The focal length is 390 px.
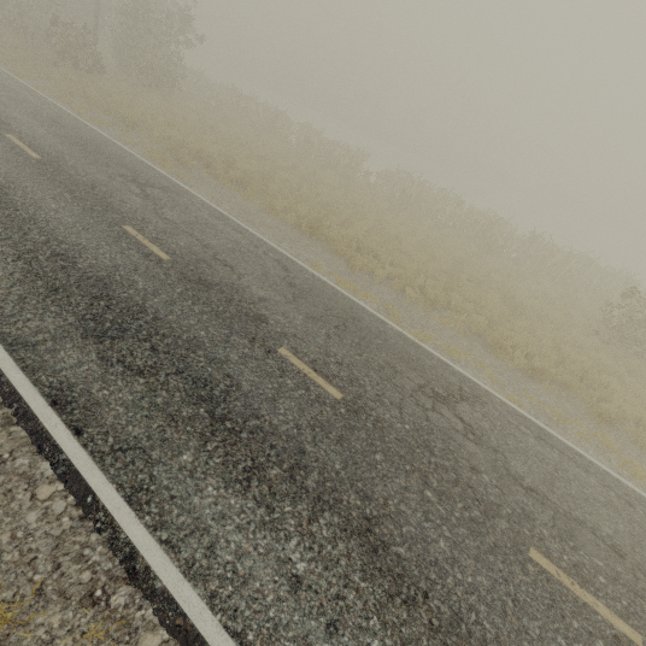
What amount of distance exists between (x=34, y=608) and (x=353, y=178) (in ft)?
75.8

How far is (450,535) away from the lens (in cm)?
523

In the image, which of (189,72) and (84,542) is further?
(189,72)

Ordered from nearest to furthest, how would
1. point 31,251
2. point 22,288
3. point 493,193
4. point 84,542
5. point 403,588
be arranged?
point 84,542 < point 403,588 < point 22,288 < point 31,251 < point 493,193

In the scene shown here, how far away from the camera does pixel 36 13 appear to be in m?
20.9

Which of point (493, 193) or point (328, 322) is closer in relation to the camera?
point (328, 322)

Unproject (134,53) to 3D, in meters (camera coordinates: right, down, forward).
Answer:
(-11.23, -16.02, 22.97)

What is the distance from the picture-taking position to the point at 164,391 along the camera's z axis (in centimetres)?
564

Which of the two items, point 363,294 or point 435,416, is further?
point 363,294

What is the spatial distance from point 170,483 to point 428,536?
11.1 feet

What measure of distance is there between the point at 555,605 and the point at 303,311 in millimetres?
6397

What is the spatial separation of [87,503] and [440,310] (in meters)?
10.4

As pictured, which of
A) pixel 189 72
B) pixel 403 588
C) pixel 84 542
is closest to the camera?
pixel 84 542

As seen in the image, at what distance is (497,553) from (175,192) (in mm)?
12174

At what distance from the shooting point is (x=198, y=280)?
27.1 feet

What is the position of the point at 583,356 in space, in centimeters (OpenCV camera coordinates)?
(782, 100, 1164)

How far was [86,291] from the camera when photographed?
6.83 m

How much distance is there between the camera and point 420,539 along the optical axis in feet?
16.5

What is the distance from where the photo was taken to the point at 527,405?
9167 mm

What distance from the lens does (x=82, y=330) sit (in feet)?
19.9

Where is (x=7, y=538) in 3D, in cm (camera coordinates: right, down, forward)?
(-315, 215, 380)

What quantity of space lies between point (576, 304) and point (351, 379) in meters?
14.1

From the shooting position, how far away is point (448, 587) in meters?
4.64
